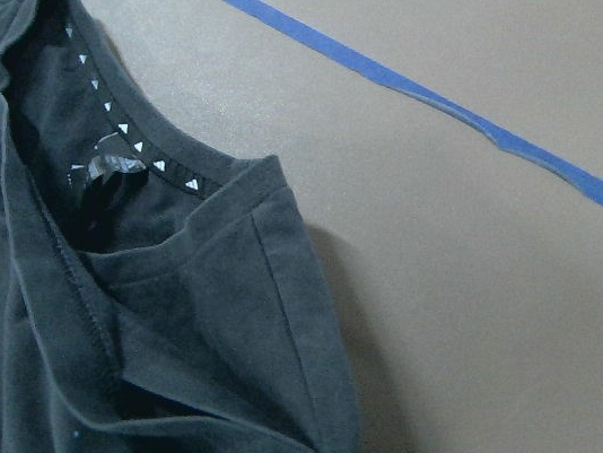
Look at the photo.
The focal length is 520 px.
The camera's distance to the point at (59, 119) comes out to 10.9 inches.
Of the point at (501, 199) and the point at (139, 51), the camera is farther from the point at (139, 51).
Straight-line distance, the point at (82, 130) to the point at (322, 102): 5.0 inches.
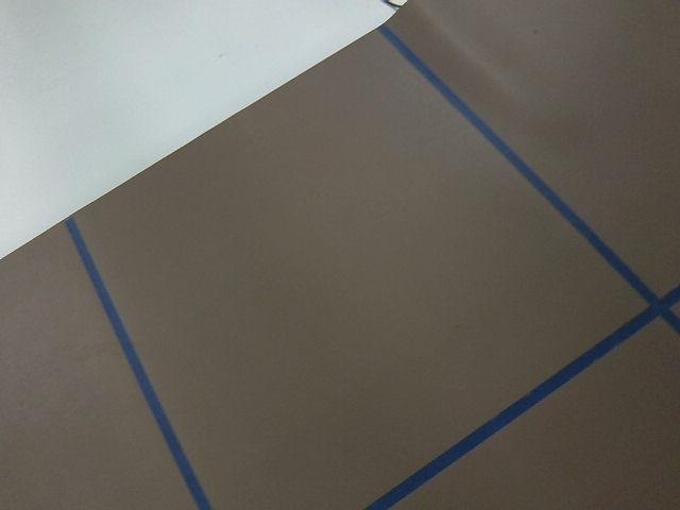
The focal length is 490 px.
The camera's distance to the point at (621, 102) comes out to 18.6 inches.
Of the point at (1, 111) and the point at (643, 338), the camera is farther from the point at (1, 111).
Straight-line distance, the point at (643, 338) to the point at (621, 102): 9.0 inches.
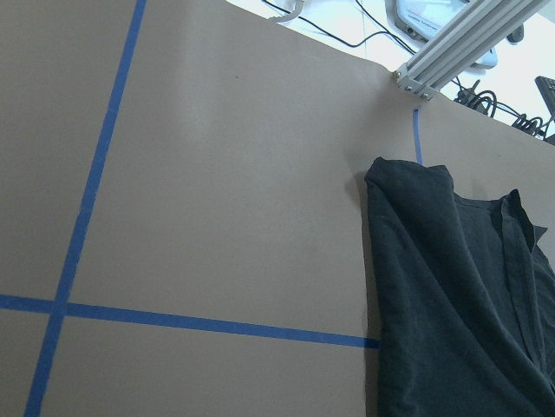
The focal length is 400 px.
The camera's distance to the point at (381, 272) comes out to 17.9 inches.
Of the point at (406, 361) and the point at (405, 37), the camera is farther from the point at (405, 37).
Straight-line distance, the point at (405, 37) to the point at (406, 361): 28.4 inches.
